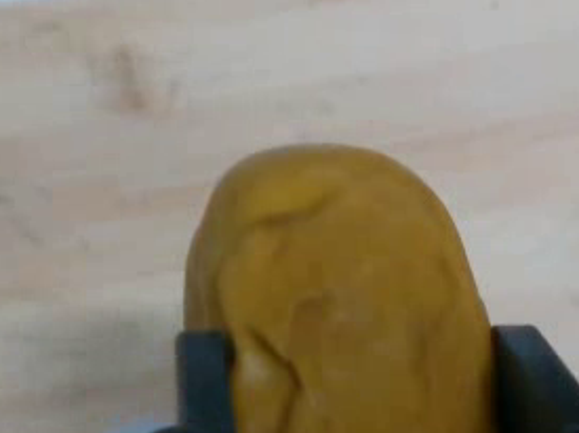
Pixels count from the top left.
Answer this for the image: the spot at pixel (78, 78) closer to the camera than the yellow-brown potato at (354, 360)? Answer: no
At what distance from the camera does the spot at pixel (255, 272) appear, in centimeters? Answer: I'd say 18.6 cm.
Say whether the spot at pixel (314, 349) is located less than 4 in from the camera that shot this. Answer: no
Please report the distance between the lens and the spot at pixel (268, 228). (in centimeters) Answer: The camera is 18.9 cm from the spot at pixel (268, 228).
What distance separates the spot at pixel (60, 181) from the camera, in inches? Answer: I'd estimate 12.4 in.
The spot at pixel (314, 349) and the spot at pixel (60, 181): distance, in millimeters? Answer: Roughly 151 mm in a straight line.
